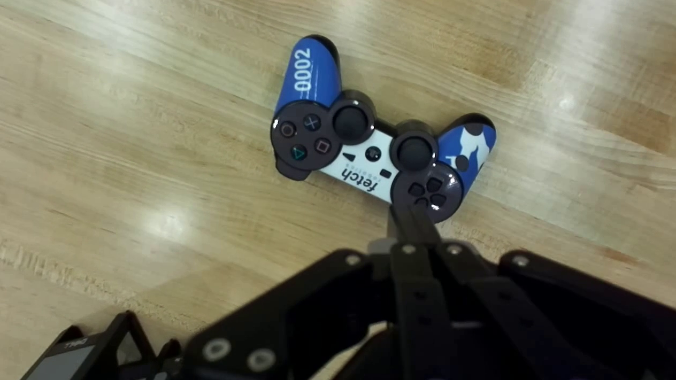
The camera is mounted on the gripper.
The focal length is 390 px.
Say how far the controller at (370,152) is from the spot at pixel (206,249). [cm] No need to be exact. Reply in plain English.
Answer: It's about 17 cm.
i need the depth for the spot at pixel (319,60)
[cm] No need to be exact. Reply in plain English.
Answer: Somewhere near 26 cm.
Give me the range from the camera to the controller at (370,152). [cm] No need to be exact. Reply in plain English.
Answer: I'd estimate 26 cm.
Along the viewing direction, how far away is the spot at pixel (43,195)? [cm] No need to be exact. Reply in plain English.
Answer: Close to 33 cm.
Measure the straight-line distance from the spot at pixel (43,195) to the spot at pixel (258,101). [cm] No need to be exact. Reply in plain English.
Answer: Just about 20 cm.
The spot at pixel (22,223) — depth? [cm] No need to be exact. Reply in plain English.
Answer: It's 34 cm away.
